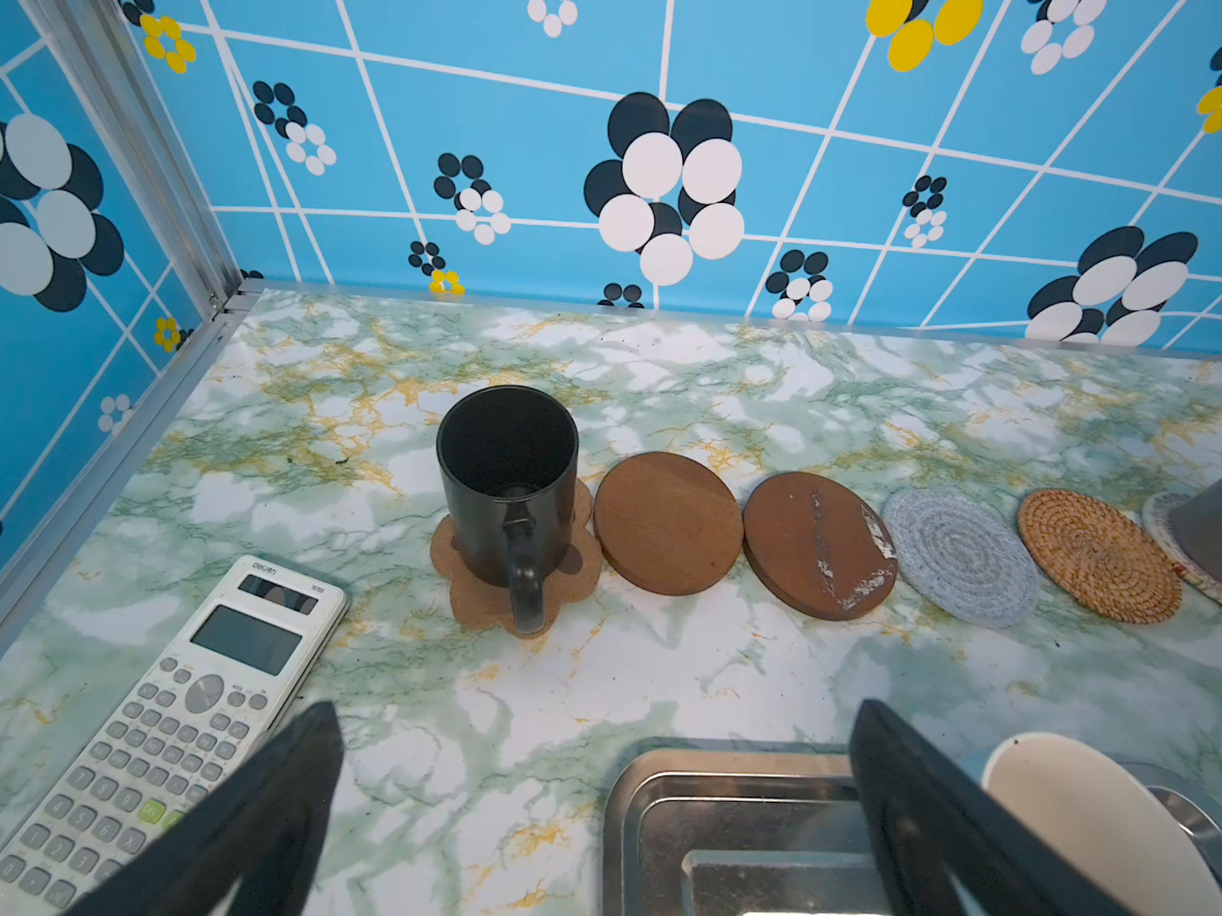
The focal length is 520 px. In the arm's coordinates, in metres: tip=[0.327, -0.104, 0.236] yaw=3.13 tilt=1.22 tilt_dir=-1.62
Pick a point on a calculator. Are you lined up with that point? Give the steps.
Calculator: pixel (208, 702)
Going straight down, the gripper lands at: (551, 872)
Error right in the image ≈ -0.188 m
Error up in the image ≈ 0.067 m
Image right, in the arm's axes = (cos(yaw), sin(yaw)) = (cos(3.13), sin(3.13)) = (-1.000, 0.012)
Image up, in the arm's axes = (-sin(yaw), cos(yaw)) = (-0.012, -1.000)
Move = error right × image right + error up × image up = -0.188 × (-1.000, 0.012) + 0.067 × (-0.012, -1.000) = (0.187, -0.069) m
New position = tip + move = (0.327, -0.104) + (0.187, -0.069) = (0.514, -0.173) m
Length of the move = √(0.187² + (-0.069)²) = 0.199 m
Lined up (within 0.02 m)? 0.199 ≥ 0.02, so no
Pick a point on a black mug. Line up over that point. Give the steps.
Black mug: pixel (506, 435)
Going straight down, the gripper lands at: (551, 872)
Error right in the image ≈ -0.039 m
Error up in the image ≈ 0.205 m
Image right, in the arm's axes = (cos(yaw), sin(yaw)) = (cos(3.13), sin(3.13)) = (-1.000, 0.012)
Image up, in the arm's axes = (-sin(yaw), cos(yaw)) = (-0.012, -1.000)
Move = error right × image right + error up × image up = -0.039 × (-1.000, 0.012) + 0.205 × (-0.012, -1.000) = (0.037, -0.205) m
New position = tip + move = (0.327, -0.104) + (0.037, -0.205) = (0.364, -0.309) m
Length of the move = √(0.037² + (-0.205)²) = 0.208 m
Already lined up (within 0.02 m)? 0.208 ≥ 0.02, so no
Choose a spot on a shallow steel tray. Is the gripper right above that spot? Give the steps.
Shallow steel tray: pixel (732, 834)
Going straight down, the gripper lands at: (551, 872)
Error right in the image ≈ 0.095 m
Error up in the image ≈ 0.013 m
Image right, in the arm's axes = (cos(yaw), sin(yaw)) = (cos(3.13), sin(3.13)) = (-1.000, 0.012)
Image up, in the arm's axes = (-sin(yaw), cos(yaw)) = (-0.012, -1.000)
Move = error right × image right + error up × image up = 0.095 × (-1.000, 0.012) + 0.013 × (-0.012, -1.000) = (-0.095, -0.012) m
New position = tip + move = (0.327, -0.104) + (-0.095, -0.012) = (0.232, -0.116) m
Length of the move = √((-0.095)² + (-0.012)²) = 0.096 m
Lined up (within 0.02 m)? 0.096 ≥ 0.02, so no
